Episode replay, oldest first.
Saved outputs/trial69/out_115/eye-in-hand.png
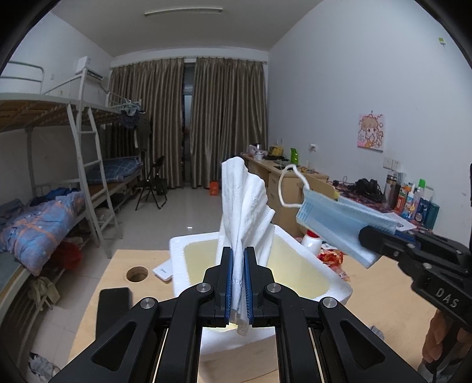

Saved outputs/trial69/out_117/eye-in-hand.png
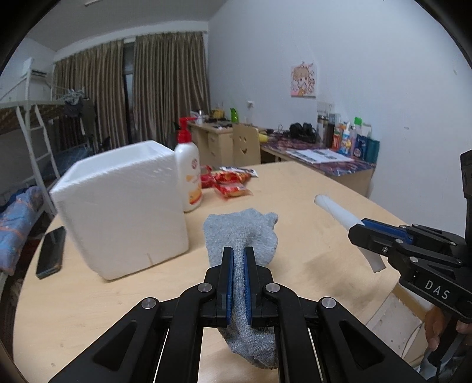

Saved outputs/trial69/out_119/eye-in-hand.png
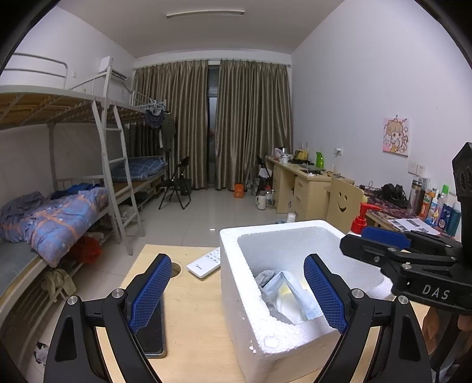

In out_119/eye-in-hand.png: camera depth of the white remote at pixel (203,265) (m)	0.4
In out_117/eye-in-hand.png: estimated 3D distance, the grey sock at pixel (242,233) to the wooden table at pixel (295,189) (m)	0.4
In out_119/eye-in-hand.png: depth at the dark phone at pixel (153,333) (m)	0.2
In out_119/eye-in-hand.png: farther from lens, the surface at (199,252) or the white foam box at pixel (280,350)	surface at (199,252)
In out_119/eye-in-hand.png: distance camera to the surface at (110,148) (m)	2.5
